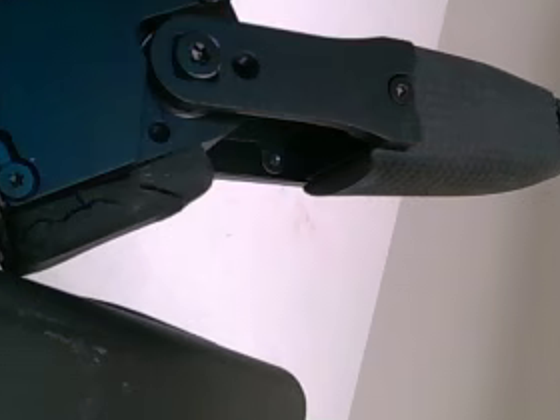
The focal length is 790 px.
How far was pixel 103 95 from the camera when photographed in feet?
0.276

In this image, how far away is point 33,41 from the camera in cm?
8.2

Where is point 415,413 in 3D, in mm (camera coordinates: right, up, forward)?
(120, -181, 716)

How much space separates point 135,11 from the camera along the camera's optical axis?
88 millimetres

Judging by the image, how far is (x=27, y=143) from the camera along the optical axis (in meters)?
0.079

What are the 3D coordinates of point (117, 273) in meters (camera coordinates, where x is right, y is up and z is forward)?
(-0.069, -0.026, 0.332)

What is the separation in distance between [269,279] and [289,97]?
0.401 m

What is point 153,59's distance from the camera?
3.37 inches

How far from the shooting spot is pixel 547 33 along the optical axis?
0.839 m

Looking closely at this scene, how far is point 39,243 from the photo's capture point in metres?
0.081

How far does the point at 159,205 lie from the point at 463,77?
1.80 inches

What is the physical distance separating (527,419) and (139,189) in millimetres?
672

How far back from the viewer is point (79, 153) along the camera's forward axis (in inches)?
3.22

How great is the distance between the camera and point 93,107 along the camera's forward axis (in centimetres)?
8.3

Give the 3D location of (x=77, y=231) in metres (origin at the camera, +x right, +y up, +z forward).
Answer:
(-0.022, -0.002, 0.084)
